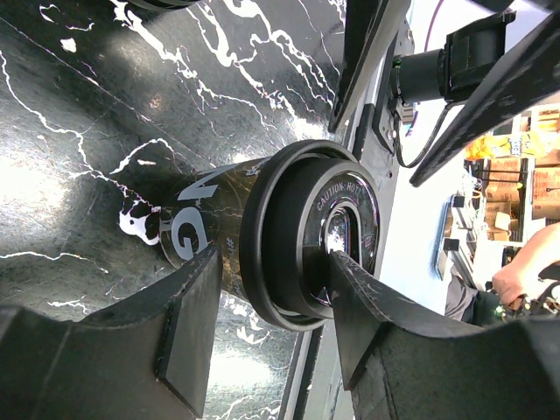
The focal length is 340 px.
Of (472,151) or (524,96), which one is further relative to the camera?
(472,151)

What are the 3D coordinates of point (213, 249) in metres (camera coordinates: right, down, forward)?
(-0.027, 0.015, 0.135)

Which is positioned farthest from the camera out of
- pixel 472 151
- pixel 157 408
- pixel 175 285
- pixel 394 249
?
pixel 472 151

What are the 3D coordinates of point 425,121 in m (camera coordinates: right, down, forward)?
(0.263, -0.168, 0.618)

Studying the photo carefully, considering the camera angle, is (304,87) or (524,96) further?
(304,87)

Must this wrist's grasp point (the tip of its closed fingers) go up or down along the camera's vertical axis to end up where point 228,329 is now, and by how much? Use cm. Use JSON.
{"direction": "down", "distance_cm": 6.6}

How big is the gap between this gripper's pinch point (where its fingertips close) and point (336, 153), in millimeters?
57

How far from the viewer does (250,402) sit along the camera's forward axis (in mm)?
272

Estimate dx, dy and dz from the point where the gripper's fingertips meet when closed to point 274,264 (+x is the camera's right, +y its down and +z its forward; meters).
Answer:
(-0.001, 0.001, -0.018)

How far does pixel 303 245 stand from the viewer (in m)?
0.133

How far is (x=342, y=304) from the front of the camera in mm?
118

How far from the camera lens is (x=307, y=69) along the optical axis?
1.034 ft

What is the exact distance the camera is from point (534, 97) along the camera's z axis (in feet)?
0.366

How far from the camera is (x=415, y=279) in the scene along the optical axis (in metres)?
0.603

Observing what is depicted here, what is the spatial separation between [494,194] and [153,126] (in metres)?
3.815

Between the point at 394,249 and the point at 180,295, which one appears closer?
the point at 180,295

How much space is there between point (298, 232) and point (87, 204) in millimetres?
111

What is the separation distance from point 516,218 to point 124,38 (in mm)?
3836

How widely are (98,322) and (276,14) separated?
0.282 metres

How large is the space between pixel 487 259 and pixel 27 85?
1205 millimetres

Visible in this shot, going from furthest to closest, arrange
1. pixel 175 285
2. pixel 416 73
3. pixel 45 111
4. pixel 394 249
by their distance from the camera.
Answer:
pixel 394 249, pixel 416 73, pixel 45 111, pixel 175 285

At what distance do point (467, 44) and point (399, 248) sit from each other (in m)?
0.288

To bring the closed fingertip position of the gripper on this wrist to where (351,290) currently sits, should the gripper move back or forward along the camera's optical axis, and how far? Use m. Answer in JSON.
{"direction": "back", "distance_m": 0.046}

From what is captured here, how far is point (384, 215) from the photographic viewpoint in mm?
466

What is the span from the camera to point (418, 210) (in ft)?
1.968

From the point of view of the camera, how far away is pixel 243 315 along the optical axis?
0.855 feet

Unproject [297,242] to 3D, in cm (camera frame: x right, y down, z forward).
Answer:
(0.6, 1.1, 12.7)
